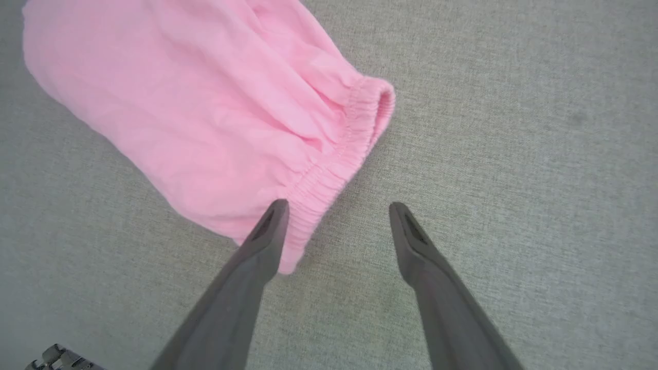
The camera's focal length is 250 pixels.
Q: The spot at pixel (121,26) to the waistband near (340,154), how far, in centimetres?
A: 19.1 cm
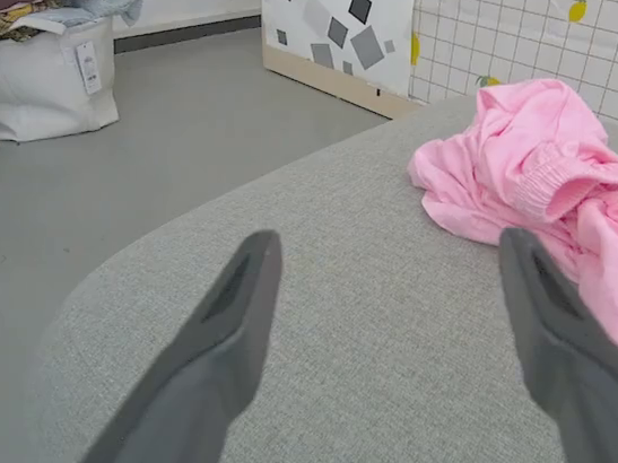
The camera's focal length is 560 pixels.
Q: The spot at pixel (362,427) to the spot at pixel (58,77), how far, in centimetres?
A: 115.3 cm
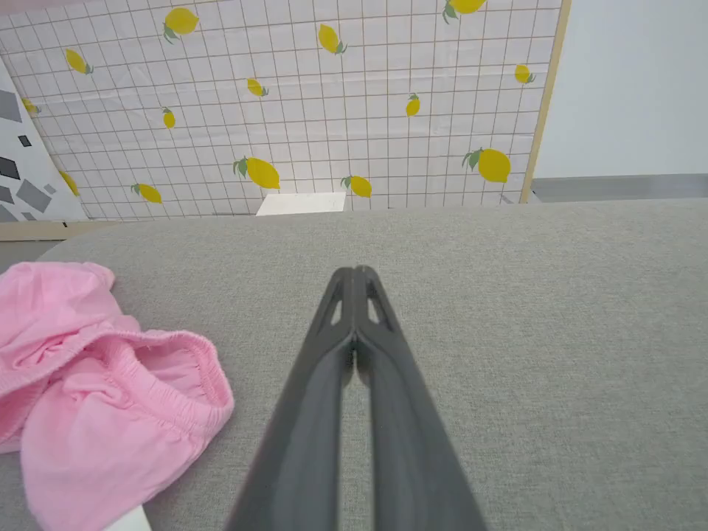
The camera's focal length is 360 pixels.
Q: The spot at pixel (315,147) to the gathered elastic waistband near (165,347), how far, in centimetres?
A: 67.9 cm
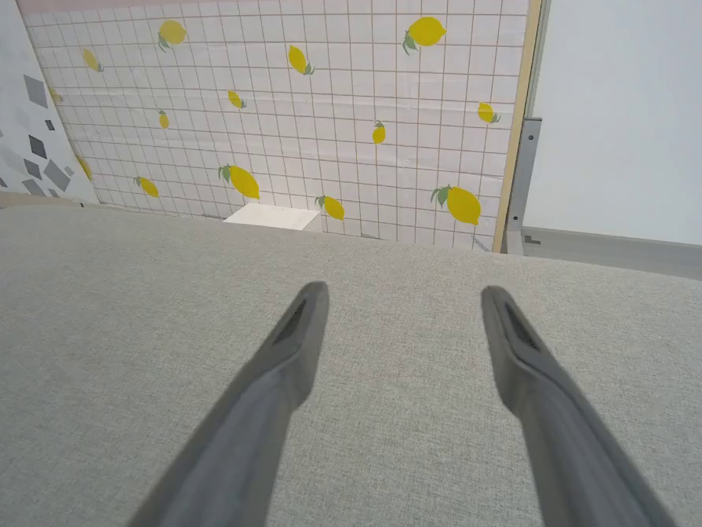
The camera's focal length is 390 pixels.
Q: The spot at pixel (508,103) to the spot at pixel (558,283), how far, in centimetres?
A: 47.0 cm
